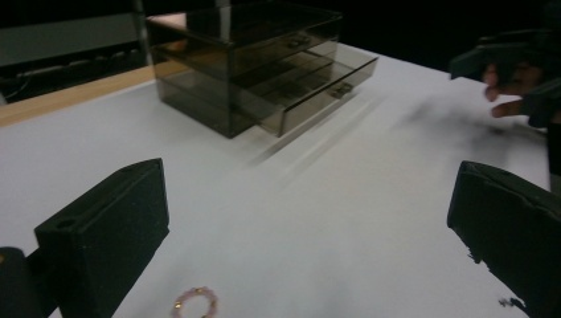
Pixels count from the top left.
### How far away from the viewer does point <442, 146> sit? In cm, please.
Approx. 35.3cm

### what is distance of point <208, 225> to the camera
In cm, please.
Approx. 23.2cm

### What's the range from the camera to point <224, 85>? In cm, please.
Approx. 28.8cm

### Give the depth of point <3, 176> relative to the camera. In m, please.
Approx. 0.254m

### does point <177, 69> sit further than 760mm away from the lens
Nope

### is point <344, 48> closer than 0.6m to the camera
Yep

